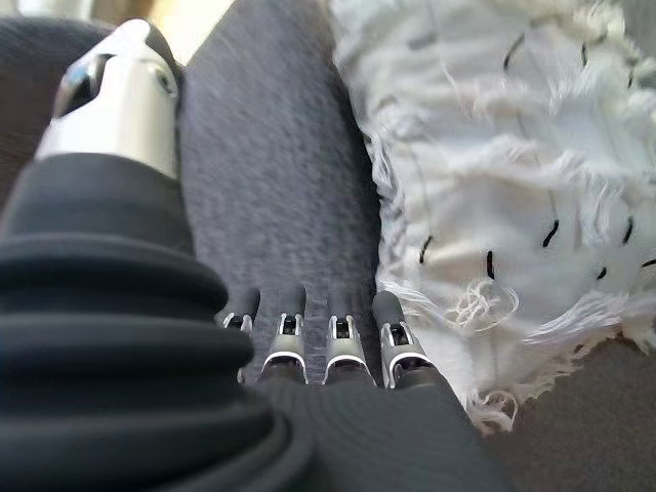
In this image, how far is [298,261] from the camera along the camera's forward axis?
28.2cm

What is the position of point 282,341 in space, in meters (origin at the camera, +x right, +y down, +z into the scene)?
(-0.007, 0.036, 0.121)

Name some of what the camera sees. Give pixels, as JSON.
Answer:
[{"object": "cushion", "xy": [513, 173]}]

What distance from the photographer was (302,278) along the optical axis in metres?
0.279

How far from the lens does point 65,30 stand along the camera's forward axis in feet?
1.109

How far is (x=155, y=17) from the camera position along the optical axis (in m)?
1.043

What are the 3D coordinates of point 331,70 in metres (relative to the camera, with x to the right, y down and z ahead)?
(0.029, -0.165, 0.278)

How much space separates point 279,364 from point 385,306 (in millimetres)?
70

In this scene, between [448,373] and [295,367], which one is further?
[448,373]

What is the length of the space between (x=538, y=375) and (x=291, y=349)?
0.779 feet

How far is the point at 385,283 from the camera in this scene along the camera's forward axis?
26.5cm

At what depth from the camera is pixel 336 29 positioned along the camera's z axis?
0.271m

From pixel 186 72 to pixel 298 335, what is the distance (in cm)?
40.8

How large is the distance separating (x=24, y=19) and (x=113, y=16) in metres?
1.053

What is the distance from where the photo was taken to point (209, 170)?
36.2 cm

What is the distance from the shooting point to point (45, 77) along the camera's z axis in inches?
14.34

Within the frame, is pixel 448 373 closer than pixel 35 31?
Yes
